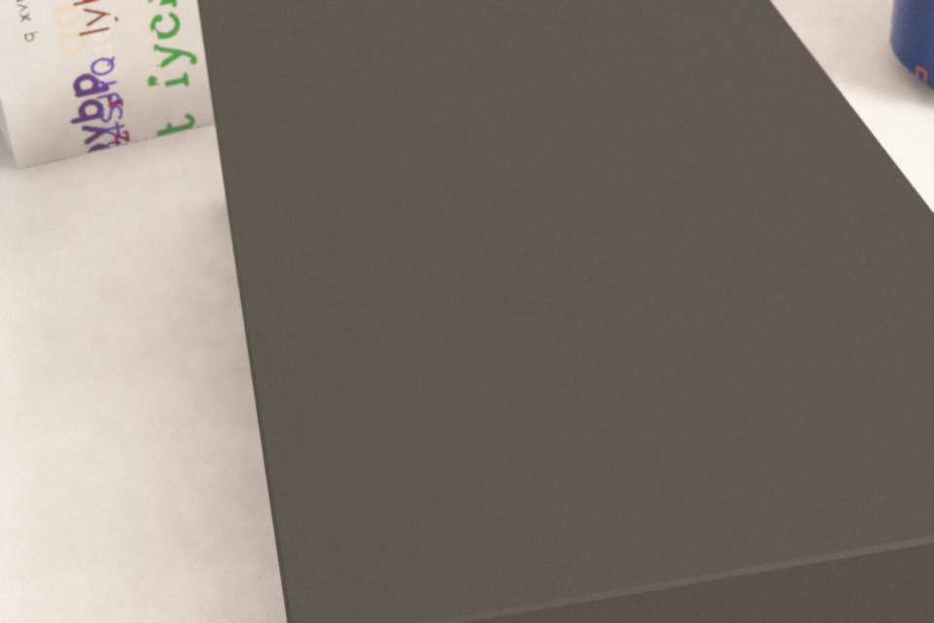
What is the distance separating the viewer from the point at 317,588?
28.3cm

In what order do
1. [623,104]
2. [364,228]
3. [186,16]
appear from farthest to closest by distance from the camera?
[186,16], [623,104], [364,228]

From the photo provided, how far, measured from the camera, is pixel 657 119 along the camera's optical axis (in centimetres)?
40.4

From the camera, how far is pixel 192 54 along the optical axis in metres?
0.527

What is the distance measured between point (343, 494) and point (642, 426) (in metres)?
0.056

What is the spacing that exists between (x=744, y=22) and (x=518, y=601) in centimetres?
21.3

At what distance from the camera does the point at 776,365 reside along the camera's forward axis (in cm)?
32.7

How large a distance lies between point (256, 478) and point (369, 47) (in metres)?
0.115

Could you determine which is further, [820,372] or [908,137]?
[908,137]

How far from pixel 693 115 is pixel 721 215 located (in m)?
0.044

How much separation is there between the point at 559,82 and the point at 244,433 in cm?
11.6

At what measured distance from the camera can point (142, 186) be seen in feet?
1.691

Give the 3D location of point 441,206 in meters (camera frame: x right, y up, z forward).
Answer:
(-0.006, 0.023, 0.377)

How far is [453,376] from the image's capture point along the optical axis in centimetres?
32.8

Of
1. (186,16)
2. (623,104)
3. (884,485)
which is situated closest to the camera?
(884,485)

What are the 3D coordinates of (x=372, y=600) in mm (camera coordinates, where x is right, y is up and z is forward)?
(-16, -47, 281)

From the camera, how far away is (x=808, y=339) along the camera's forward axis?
33.3 centimetres

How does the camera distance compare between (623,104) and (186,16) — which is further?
(186,16)

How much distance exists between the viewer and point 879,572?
0.289 m

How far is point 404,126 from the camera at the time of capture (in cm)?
40.6

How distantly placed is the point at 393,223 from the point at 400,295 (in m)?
0.027

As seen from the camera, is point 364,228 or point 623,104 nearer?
point 364,228

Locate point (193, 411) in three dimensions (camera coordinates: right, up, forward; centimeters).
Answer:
(-6.9, -2.5, 42.8)
